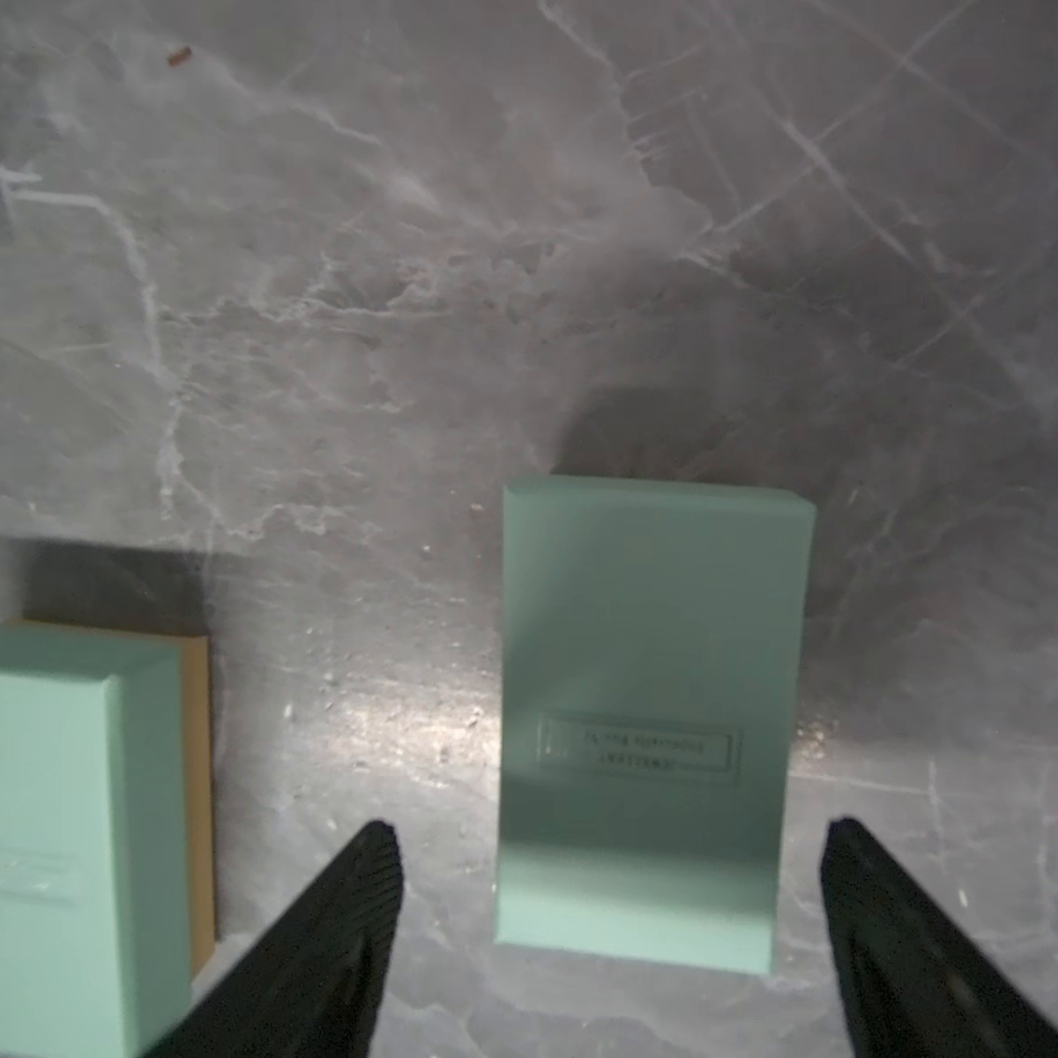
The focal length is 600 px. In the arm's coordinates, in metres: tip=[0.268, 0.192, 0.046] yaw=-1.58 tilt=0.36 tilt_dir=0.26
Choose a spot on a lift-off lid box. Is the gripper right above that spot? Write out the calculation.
Lift-off lid box: pixel (644, 716)
Going straight down, the gripper lands at: (600, 826)
Error right in the image ≈ 0.008 m
Error up in the image ≈ 0.019 m
Image right, in the arm's axes = (cos(yaw), sin(yaw)) = (cos(-1.58), sin(-1.58)) = (-0.009, -1.000)
Image up, in the arm's axes = (-sin(yaw), cos(yaw)) = (1.000, -0.009)
Move = error right × image right + error up × image up = 0.008 × (-0.009, -1.000) + 0.019 × (1.000, -0.009) = (0.019, -0.008) m
Goal = tip + move = (0.268, 0.192) + (0.019, -0.008) = (0.287, 0.184) m
Length of the move = √(0.019² + (-0.008)²) = 0.021 m
Lined up (within 0.02 m)? 0.021 ≥ 0.02, so no
